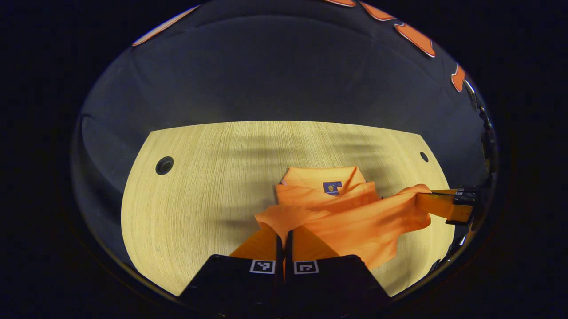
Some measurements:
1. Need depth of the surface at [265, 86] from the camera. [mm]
Somewhere near 239 millimetres.
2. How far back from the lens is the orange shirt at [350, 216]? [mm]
189 millimetres.
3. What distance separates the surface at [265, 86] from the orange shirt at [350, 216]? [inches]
The distance is about 12.0 inches.
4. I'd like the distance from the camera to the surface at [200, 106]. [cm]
I'd say 26.5 centimetres.
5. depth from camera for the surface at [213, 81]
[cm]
20.8 centimetres or so.
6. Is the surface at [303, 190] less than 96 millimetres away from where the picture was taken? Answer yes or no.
no
